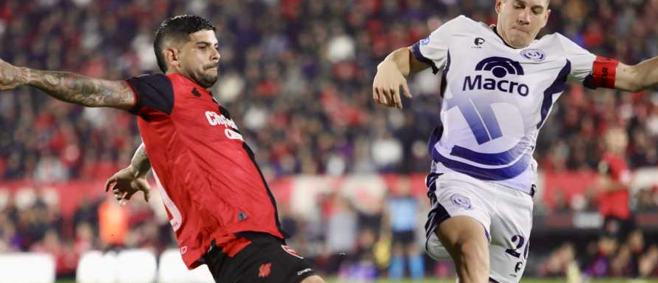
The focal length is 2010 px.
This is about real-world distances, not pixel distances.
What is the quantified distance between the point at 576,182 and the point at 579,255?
1489 mm

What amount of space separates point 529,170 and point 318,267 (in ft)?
92.5

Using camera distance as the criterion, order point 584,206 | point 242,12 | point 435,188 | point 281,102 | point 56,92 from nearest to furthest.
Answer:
point 56,92 → point 435,188 → point 584,206 → point 281,102 → point 242,12

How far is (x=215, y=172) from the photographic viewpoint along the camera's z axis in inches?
400

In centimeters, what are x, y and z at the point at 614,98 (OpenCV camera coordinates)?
(579, -88, 4079)

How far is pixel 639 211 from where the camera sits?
37009 mm

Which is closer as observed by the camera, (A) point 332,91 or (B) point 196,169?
(B) point 196,169

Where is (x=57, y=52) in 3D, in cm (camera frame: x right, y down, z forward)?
(-731, -240, 5420)

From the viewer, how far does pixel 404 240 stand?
3914cm

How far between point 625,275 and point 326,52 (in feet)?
47.8

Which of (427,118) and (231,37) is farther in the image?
(231,37)

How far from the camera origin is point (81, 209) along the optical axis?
41.3 meters

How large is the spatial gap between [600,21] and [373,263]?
10.1 meters

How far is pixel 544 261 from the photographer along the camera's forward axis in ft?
126

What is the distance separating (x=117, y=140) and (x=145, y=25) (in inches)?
377

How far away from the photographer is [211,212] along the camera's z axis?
10.1m

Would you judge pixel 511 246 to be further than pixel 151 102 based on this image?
Yes

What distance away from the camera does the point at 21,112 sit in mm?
49481

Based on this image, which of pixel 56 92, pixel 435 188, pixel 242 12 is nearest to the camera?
pixel 56 92

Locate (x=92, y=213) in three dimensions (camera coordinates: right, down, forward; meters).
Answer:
(-4.86, 1.48, 41.27)

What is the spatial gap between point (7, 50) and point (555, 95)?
4351cm

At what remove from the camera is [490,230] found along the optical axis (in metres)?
12.1

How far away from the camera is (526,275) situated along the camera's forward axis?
39.1m
